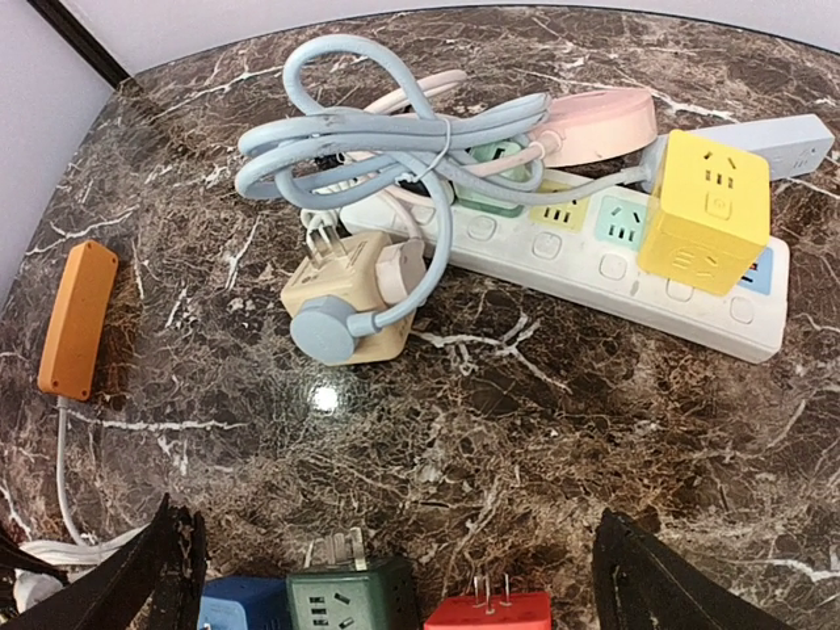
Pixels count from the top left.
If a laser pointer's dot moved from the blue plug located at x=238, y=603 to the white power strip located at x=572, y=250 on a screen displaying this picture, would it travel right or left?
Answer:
right
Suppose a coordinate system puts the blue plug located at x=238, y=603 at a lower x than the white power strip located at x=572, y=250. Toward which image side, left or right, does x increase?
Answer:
right
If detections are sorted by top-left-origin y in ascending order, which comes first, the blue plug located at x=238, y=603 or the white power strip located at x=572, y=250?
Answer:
the white power strip
